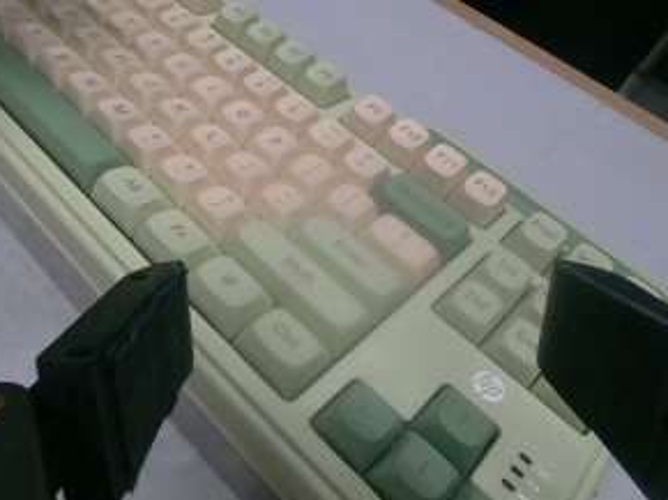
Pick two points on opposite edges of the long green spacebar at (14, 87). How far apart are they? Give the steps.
Actual size: about 1.7 cm
Edges: (0, 102), (32, 69)
Size in pixels = sqrt((32 - 0)^2 + (102 - 69)^2) = 46 px
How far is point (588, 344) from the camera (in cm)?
8.4
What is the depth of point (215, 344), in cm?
13.8
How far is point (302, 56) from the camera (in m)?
0.220
